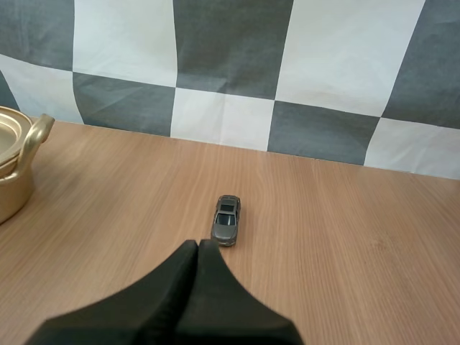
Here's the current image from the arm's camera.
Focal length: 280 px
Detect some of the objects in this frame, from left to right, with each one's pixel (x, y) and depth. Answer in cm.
- gold metal pot: [21, 138], 26.8 cm
- gray toy car: [224, 229], 27.8 cm
- checkered cloth: [369, 83], 38.7 cm

